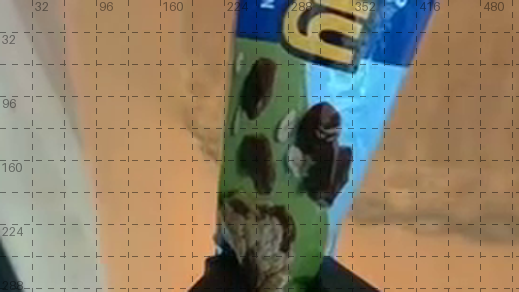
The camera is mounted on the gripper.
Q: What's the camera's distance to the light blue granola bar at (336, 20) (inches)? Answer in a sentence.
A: The camera is 3.4 inches from the light blue granola bar at (336, 20).
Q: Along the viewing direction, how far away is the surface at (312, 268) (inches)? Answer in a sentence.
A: Its depth is about 3.7 inches.
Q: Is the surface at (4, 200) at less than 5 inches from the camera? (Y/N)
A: N.
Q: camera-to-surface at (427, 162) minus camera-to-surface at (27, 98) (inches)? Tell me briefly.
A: Roughly -2.2 inches.
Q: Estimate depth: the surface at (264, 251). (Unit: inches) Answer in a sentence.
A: It's 3.7 inches away.
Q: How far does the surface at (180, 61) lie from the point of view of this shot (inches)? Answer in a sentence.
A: It's about 10.3 inches away.
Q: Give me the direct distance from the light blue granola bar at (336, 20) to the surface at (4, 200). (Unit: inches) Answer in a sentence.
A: That's roughly 10.7 inches.
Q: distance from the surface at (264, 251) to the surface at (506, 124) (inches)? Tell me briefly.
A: ~6.4 inches
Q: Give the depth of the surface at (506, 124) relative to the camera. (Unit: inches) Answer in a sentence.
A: The camera is 9.0 inches from the surface at (506, 124).
